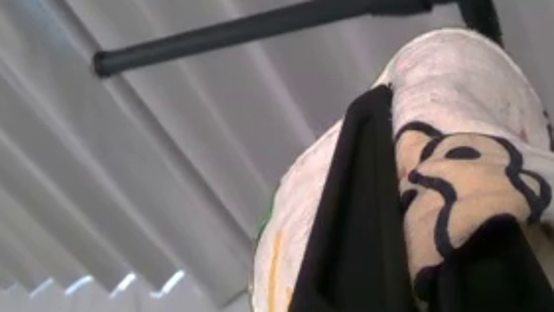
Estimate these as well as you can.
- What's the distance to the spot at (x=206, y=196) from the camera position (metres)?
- 1.66 meters
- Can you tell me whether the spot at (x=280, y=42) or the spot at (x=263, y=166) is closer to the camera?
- the spot at (x=280, y=42)
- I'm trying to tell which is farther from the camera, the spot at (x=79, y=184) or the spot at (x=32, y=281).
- the spot at (x=32, y=281)
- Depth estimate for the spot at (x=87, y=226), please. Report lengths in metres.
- 1.91 meters
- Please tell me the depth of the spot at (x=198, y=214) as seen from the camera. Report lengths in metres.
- 1.72 meters
